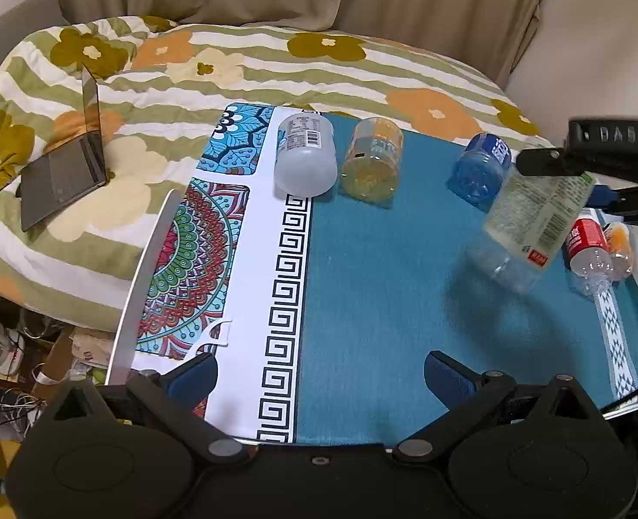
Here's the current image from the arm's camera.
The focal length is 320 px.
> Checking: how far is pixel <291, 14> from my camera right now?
about 1027 millimetres
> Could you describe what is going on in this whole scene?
Several plastic bottles are grouped on a surface with a teal area and a white, patterned border, and one bottle is held up by a dark gripper at the right. Behind them is a fabric with green and white stripes and large flowers, with a dark folding object resting on it. The black parts of another gripper fill the bottom of the view.
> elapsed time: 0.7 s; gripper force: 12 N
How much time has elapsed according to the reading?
The elapsed time is 0.7 s.
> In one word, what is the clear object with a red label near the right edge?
Bottle
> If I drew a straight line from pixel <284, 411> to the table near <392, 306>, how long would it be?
about 126 millimetres
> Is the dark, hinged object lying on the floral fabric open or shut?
It is open.
